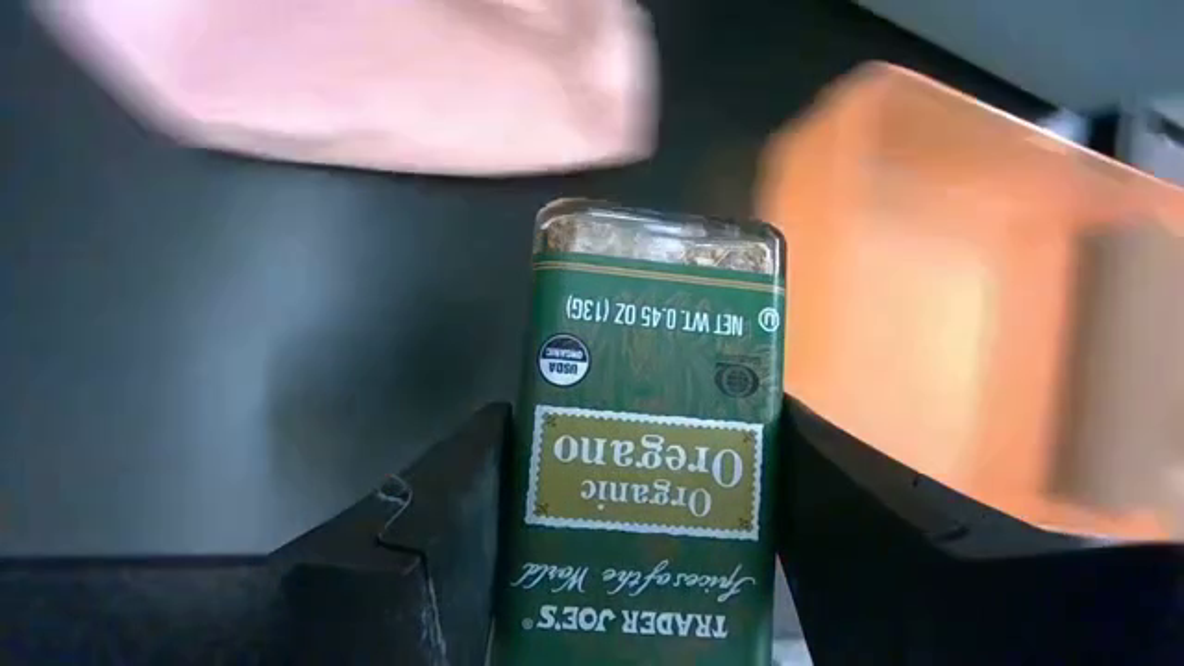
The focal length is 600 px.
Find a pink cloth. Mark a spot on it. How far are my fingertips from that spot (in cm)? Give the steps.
Where the fingertips would meet: pixel (645, 433), depth ~ 10.9 cm
Pink cloth: pixel (430, 86), depth ~ 20.5 cm
Forward = object depth - fingertip depth = 20.5 - 10.9 = 9.6 cm
Right of the fingertips ~ -6.5 cm
Down from the fingertips ~ -10.3 cm
Straight-line distance = sqrt(forward**2 + right**2 + down**2) = sqrt(9.6**2 + (-6.5)**2 + (-10.3)**2) = 15.5 cm
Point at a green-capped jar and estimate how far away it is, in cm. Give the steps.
Position in the image: (635, 567)
Edges: (515, 431), (774, 445)
Apparent size = sqrt((774 - 515)**2 + (445 - 431)**2) = 259 px
True size ~ 3.9 cm
Distance = focal length * true size / apparent size = 600 * 3.9 / 259 = 9.0 cm
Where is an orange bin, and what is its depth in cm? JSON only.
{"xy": [985, 335], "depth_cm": 36.2}
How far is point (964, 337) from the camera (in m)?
0.357
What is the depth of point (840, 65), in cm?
32.6
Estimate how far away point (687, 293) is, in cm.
9.6
